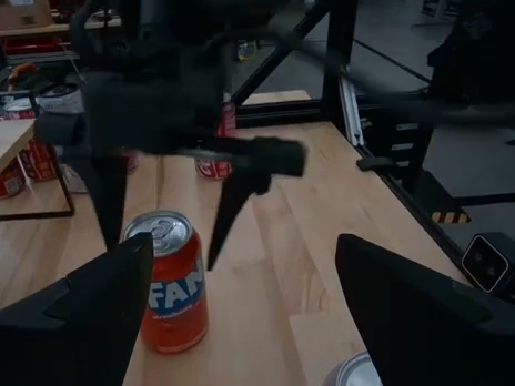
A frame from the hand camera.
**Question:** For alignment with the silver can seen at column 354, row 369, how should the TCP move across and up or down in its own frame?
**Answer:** 6.0 centimetres to the right, then 9.3 centimetres down

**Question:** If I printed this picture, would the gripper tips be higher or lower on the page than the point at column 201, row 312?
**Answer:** higher

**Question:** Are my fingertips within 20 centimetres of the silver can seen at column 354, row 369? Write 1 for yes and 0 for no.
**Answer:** 1

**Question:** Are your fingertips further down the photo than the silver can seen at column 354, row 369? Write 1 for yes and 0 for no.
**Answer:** 0

